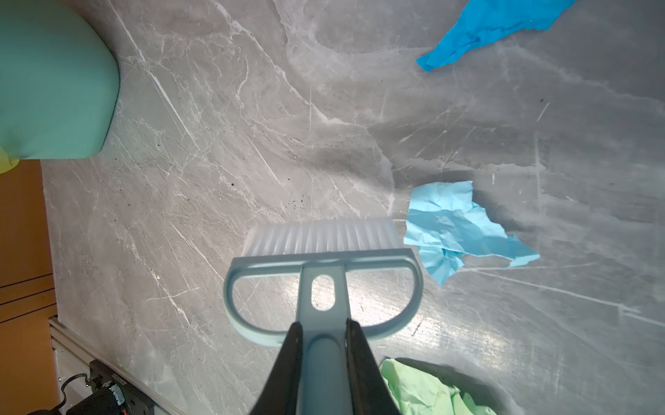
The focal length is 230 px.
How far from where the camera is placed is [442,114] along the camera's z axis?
0.579ft

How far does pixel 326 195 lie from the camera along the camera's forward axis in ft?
0.730

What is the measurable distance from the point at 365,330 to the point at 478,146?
147 millimetres

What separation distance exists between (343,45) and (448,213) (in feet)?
0.517

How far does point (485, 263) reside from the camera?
17.4cm

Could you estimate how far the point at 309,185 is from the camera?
229 mm

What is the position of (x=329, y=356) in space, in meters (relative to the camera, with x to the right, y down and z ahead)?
(0.001, 0.046, 0.073)

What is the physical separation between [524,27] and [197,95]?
31.3 cm

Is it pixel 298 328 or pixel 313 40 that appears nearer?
pixel 298 328

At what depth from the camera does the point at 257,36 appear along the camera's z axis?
23.8 centimetres

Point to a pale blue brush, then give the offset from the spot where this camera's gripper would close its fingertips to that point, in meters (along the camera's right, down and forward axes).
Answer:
[324,244], offset (0.001, -0.028, 0.035)

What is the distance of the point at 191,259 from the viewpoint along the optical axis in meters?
0.316

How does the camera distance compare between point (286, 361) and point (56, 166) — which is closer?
point (286, 361)

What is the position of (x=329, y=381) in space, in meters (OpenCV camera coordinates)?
(0.001, 0.047, 0.065)

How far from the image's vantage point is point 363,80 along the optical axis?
0.650 ft

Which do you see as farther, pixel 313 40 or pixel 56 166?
pixel 56 166

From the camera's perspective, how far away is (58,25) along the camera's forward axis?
0.297 m

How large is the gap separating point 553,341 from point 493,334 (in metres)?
0.034
